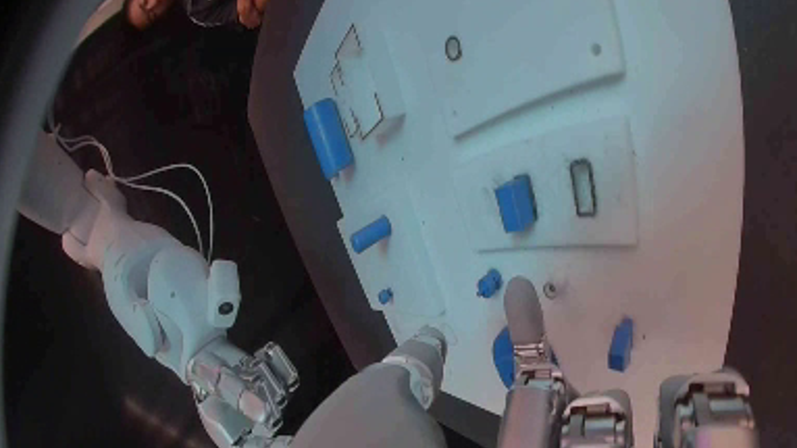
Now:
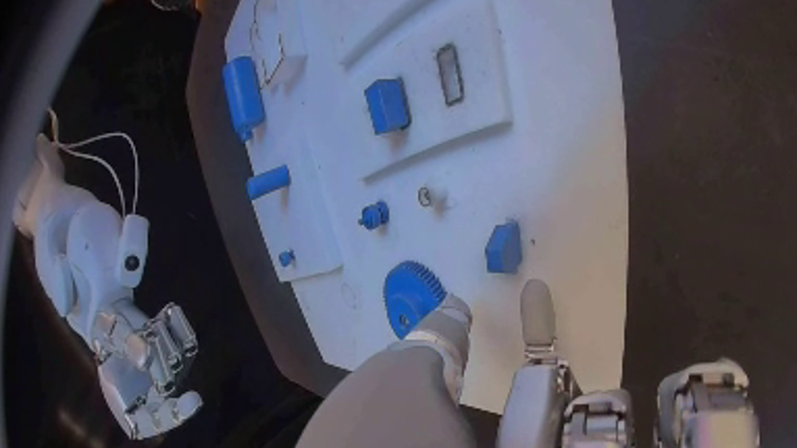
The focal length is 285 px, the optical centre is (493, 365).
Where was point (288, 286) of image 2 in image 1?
[380, 314]
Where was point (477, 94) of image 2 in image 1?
[610, 215]
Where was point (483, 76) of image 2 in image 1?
[617, 198]
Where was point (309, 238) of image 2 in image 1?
[409, 283]
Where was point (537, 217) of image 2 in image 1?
[650, 320]
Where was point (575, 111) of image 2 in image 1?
[696, 246]
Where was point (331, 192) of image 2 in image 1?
[437, 249]
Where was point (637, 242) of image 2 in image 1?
[730, 356]
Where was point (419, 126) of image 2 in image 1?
[545, 223]
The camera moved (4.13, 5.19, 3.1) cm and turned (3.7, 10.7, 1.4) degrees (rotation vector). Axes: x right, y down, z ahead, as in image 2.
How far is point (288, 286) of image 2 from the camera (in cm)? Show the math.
Same point in image 1: (380, 314)
Lens distortion: too large to triangulate
Depth by eye ~ 32.7 cm
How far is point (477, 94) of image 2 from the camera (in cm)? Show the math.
Same point in image 1: (610, 215)
Lens distortion: too large to triangulate
Depth by eye ~ 11.7 cm
